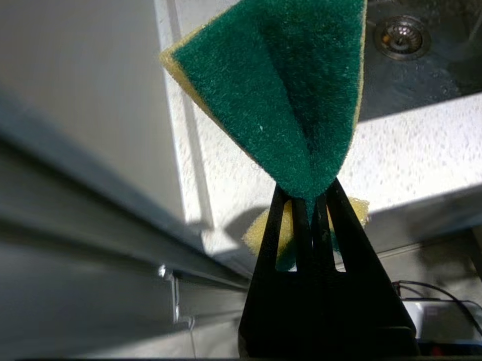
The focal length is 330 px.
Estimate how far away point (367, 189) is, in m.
0.336
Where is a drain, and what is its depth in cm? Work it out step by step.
Position in the image: (401, 35)
Edge pixels: (374, 38), (430, 38)
Size in the image = 430 - 374 = 56 px
Actual size ≈ 11.6 cm
Distance = focal length * actual size / size in the image = 330 * 11.6 / 56 = 68.4 cm
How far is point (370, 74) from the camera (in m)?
0.654
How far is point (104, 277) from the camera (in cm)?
21.0
